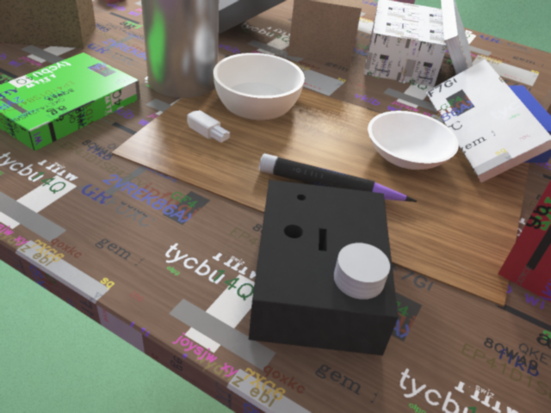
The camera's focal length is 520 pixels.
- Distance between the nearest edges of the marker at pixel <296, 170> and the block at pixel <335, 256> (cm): 3.6 cm
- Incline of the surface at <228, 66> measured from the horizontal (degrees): 81°
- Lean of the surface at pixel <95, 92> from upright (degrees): 90°
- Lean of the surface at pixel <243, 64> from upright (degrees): 12°
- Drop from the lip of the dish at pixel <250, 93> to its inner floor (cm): 3.0 cm
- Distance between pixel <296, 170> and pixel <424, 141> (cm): 15.1 cm
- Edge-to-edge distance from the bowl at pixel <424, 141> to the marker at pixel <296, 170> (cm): 3.3 cm
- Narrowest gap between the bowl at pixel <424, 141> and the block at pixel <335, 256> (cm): 7.9 cm
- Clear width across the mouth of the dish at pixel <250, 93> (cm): 8.9 cm
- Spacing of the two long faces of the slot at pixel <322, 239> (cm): 0.6 cm
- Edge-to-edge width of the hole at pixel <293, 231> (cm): 1.4 cm
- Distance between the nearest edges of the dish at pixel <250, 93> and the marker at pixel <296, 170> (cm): 6.7 cm
